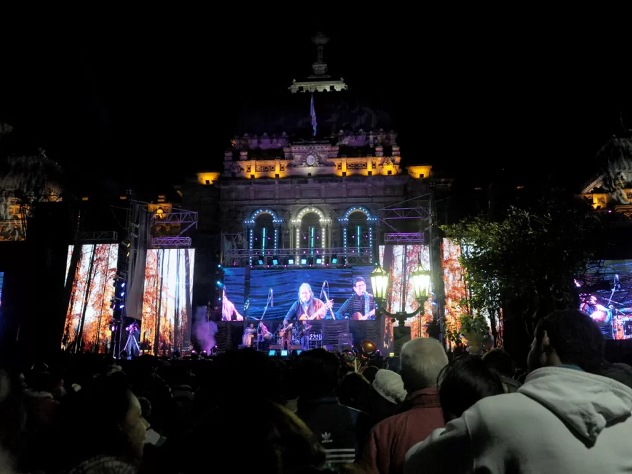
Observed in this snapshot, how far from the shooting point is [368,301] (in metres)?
29.1

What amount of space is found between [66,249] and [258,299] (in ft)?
34.9

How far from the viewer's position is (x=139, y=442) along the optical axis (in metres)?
2.63

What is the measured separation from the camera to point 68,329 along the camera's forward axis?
2880 centimetres

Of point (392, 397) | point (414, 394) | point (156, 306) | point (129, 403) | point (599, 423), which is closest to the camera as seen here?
point (599, 423)

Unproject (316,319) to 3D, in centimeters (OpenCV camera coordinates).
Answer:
(4, 433, 2837)

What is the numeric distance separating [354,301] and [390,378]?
23.9m

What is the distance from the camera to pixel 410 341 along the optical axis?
4311 millimetres

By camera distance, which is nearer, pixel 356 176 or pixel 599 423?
pixel 599 423

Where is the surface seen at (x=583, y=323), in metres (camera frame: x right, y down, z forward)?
(1.31, 0.43, 2.62)

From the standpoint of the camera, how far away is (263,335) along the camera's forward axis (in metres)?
28.1

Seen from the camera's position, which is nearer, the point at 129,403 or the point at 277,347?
the point at 129,403

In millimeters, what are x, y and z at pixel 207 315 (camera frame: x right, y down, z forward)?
(-6176, 4472, 31280)

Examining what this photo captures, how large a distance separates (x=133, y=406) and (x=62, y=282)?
20.0m

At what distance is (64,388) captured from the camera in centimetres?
768

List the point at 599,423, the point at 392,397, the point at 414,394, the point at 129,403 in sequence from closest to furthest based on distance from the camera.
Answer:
1. the point at 599,423
2. the point at 129,403
3. the point at 414,394
4. the point at 392,397

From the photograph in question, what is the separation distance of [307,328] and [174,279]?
8.33 m

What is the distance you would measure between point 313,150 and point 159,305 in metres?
13.8

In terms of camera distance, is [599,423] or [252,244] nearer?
[599,423]

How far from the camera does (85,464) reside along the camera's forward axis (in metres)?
2.31

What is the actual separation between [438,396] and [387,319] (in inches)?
1029

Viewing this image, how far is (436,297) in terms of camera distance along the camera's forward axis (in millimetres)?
27391

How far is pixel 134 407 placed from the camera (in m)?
2.61
